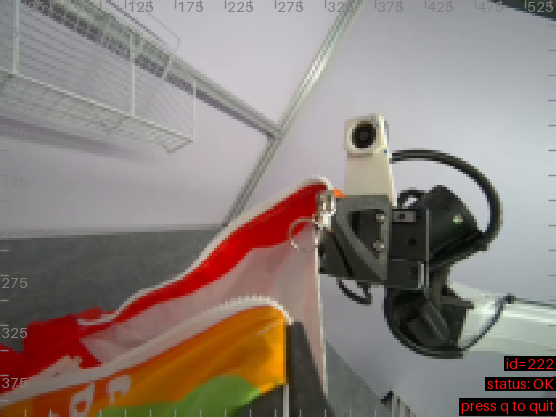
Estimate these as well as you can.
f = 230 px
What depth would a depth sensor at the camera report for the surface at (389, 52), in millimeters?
693 mm
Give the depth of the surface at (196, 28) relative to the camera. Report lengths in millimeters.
464 mm
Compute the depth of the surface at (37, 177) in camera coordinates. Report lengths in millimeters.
425 mm
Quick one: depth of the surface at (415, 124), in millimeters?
658 mm
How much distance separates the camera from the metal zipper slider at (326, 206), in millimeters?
139 mm
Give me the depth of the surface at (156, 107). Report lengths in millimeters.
493 mm
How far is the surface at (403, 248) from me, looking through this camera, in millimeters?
186 mm
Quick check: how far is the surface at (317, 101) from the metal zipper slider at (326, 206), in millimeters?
743 mm
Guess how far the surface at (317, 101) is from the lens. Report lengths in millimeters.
791 mm
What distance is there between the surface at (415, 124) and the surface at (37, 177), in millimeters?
872 mm
